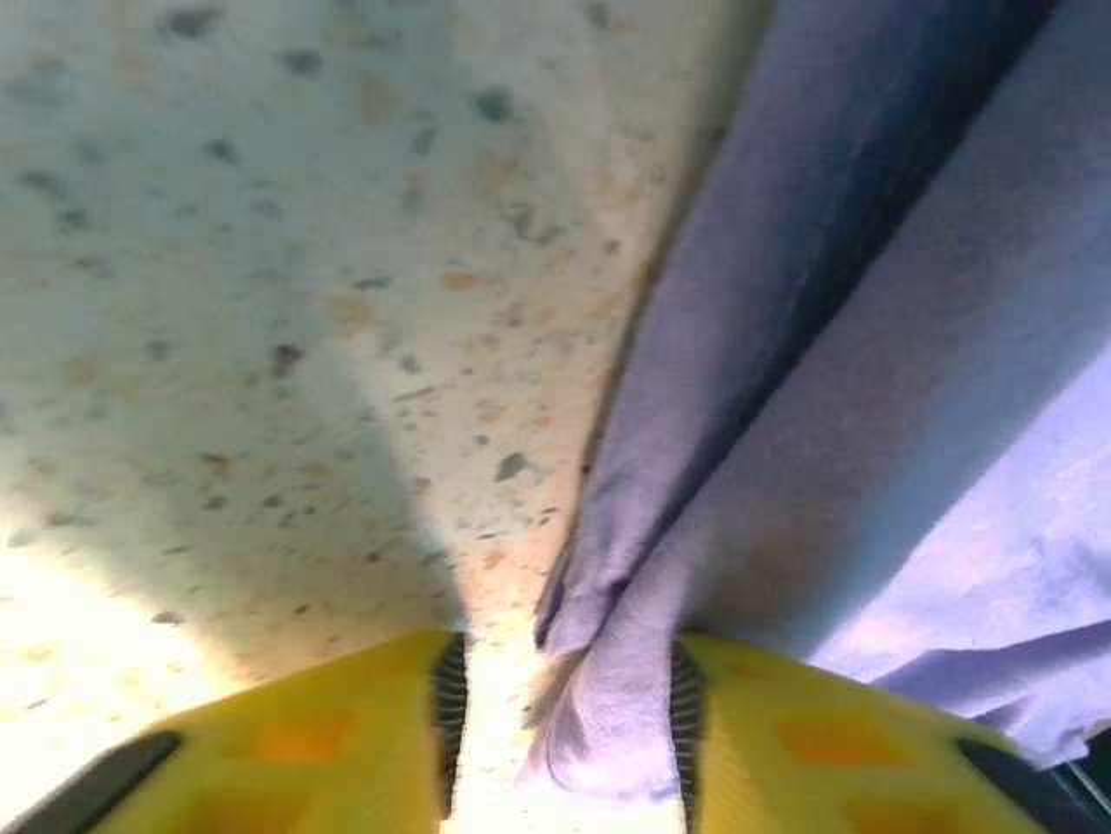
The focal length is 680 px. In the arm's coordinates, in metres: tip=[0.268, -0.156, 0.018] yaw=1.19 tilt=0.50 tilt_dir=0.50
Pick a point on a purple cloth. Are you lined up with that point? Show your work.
Purple cloth: at (608, 695)
Spot straight below the gripper: (547, 626)
Offset right in the picture ≈ 0.007 m
Offset up in the picture ≈ -0.014 m
Picture right, in the arm's axes = (cos(yaw), sin(yaw)) = (cos(1.19), sin(1.19)) = (0.372, 0.928)
Picture up, in the arm's axes = (-sin(yaw), cos(yaw)) = (-0.928, 0.372)
Move = offset right × picture right + offset up × picture up = 0.007 × (0.372, 0.928) + (-0.014) × (-0.928, 0.372) = (0.016, 0.001) m
Target = tip + move = (0.268, -0.156) + (0.016, 0.001) = (0.284, -0.155) m
Distance to move = √(0.016² + 0.001²) = 0.016 m
Lined up (within 0.02 m)? 0.016 < 0.02, so yes
